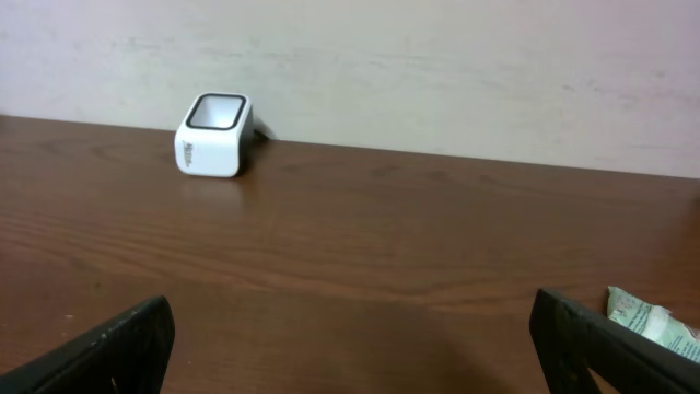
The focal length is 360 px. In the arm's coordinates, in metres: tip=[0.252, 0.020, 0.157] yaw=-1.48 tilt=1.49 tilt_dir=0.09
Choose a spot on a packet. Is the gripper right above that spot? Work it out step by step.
Packet: pixel (654, 321)
Spot straight below the gripper: below the image
Error right in the image ≈ 0.266 m
Error up in the image ≈ 0.145 m
Image right, in the arm's axes = (cos(yaw), sin(yaw)) = (cos(-1.48), sin(-1.48)) = (0.091, -0.996)
Image up, in the arm's axes = (-sin(yaw), cos(yaw)) = (0.996, 0.091)
Move = error right × image right + error up × image up = 0.266 × (0.091, -0.996) + 0.145 × (0.996, 0.091) = (0.169, -0.252) m
Goal = tip + move = (0.252, 0.020) + (0.169, -0.252) = (0.421, -0.232) m
Distance to move = √(0.169² + (-0.252)²) = 0.303 m
Lined up (within 0.02 m)? 0.303 ≥ 0.02, so no
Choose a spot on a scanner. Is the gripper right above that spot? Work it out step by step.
Scanner: pixel (214, 134)
Spot straight below the gripper: below the image
Error right in the image ≈ -0.176 m
Error up in the image ≈ 0.386 m
Image right, in the arm's axes = (cos(yaw), sin(yaw)) = (cos(-1.48), sin(-1.48)) = (0.091, -0.996)
Image up, in the arm's axes = (-sin(yaw), cos(yaw)) = (0.996, 0.091)
Move = error right × image right + error up × image up = -0.176 × (0.091, -0.996) + 0.386 × (0.996, 0.091) = (0.368, 0.210) m
Goal = tip + move = (0.252, 0.020) + (0.368, 0.210) = (0.620, 0.230) m
Distance to move = √(0.368² + 0.210²) = 0.424 m
Lined up (within 0.02 m)? 0.424 ≥ 0.02, so no
